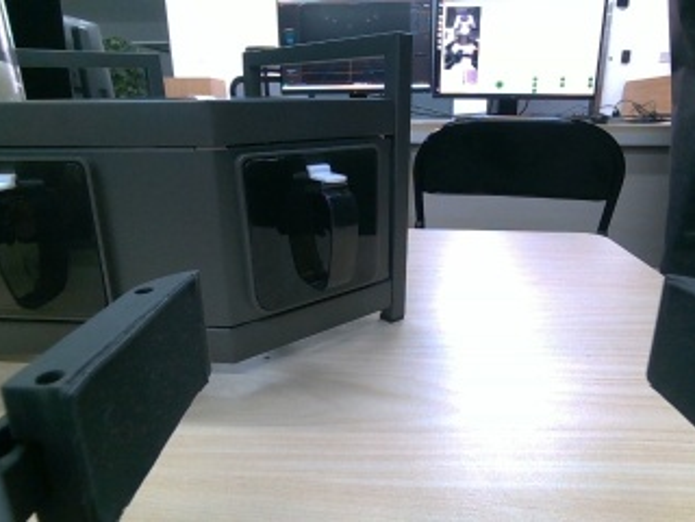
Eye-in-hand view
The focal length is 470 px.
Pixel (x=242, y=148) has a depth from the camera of 6.8 inches.
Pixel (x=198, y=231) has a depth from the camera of 7.0 inches.
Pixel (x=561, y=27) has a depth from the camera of 65.6 inches.
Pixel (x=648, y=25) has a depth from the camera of 129.5 inches.
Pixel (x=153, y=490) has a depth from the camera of 5.6 inches.
